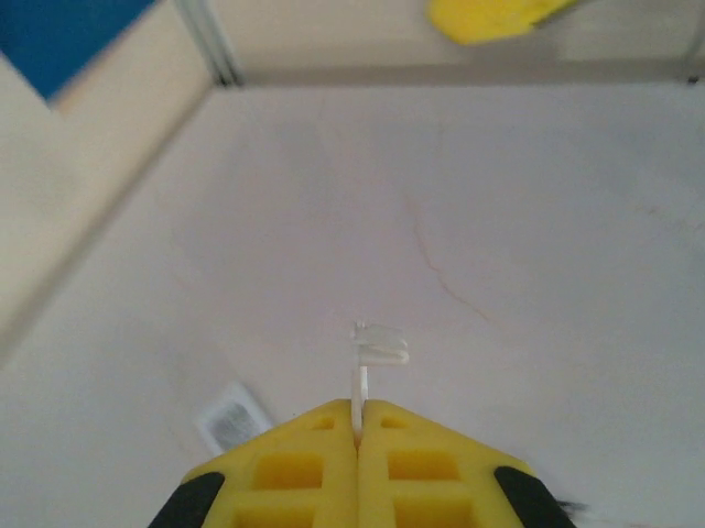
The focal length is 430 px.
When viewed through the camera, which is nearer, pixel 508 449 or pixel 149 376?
pixel 508 449

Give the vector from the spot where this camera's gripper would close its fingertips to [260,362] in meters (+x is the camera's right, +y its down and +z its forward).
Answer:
(-0.082, 0.052, 0.284)

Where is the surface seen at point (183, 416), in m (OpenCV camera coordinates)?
(-0.144, 0.130, 0.365)

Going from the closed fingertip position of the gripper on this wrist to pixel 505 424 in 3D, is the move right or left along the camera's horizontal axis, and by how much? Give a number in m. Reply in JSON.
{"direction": "right", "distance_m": 0.105}

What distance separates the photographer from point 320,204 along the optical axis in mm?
473

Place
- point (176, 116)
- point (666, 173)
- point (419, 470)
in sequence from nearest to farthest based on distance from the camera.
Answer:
point (419, 470) → point (666, 173) → point (176, 116)

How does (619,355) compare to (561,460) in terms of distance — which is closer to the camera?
(561,460)

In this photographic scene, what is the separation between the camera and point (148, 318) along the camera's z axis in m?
0.438

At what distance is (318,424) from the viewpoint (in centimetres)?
8.0

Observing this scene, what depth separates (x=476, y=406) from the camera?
0.314 metres

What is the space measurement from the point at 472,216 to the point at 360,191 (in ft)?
0.405

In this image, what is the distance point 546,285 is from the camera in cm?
35.5

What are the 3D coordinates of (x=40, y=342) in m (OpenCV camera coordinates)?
(-0.331, 0.084, 0.454)

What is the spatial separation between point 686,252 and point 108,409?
0.509 metres

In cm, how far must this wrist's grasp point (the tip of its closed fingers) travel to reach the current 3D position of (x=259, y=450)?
2.9

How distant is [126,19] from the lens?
561 millimetres

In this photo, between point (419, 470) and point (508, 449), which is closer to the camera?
point (419, 470)

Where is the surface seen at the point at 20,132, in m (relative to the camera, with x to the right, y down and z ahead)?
(-0.362, -0.143, 0.467)

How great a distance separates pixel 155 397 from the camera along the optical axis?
1.255 feet

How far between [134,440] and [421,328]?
26.0 cm

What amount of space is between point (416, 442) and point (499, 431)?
10.28 inches

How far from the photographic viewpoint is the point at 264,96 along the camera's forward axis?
0.630 meters

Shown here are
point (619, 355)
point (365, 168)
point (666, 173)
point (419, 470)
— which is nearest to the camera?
point (419, 470)

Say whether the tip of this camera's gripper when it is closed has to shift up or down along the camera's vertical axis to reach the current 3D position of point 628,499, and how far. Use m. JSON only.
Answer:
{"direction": "down", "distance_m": 0.109}

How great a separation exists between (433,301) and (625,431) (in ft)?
0.530

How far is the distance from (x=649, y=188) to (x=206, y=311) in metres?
0.427

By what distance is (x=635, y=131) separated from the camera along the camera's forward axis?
0.426 meters
